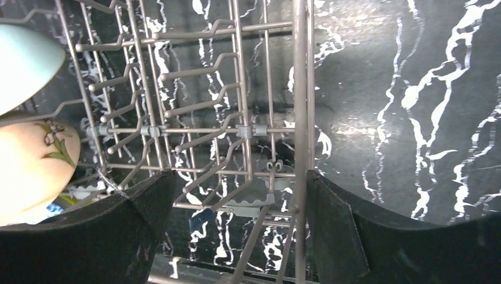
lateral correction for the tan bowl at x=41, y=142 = left
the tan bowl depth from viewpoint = 230 mm
